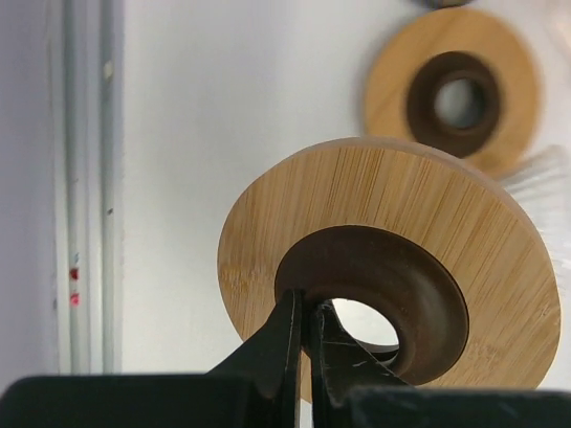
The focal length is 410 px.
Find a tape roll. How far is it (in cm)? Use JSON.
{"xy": [445, 47], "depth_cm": 26.0}
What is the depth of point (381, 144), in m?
0.12
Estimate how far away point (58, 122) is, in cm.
29.9
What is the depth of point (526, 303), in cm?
11.9
